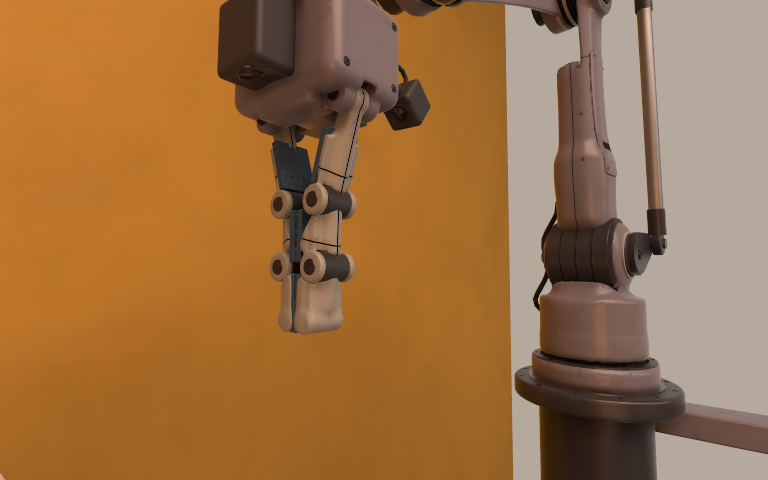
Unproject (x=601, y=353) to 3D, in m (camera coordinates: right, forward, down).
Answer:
(0.221, 0.424, 0.115)

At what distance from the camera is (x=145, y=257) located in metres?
0.697

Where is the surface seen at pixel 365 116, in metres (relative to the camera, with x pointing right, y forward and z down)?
(-0.009, 0.203, -0.060)

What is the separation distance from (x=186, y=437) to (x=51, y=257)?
37.4cm

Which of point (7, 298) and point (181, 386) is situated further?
point (181, 386)

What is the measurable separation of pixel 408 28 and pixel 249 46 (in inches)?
52.28

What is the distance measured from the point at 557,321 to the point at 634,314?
0.074 m

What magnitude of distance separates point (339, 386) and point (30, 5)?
0.914 meters

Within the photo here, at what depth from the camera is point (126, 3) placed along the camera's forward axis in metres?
0.691

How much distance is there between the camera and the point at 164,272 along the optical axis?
720 mm

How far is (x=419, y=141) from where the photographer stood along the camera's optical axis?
1.373 m

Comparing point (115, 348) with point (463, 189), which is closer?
point (115, 348)

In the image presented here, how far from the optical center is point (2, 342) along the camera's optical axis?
0.553m

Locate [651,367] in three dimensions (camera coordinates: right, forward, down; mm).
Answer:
(270, 422, 129)

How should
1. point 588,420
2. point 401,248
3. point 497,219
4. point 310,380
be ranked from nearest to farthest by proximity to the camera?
point 588,420 → point 310,380 → point 401,248 → point 497,219

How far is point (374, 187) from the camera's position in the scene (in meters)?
1.179

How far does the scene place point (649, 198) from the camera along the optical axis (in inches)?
18.91

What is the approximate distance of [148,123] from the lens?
27.94 inches

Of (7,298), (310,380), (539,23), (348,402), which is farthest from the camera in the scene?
(348,402)

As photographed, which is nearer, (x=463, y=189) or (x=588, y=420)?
(x=588, y=420)

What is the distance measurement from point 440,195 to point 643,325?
3.477ft

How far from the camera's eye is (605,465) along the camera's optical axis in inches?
16.28

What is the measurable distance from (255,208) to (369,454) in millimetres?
720
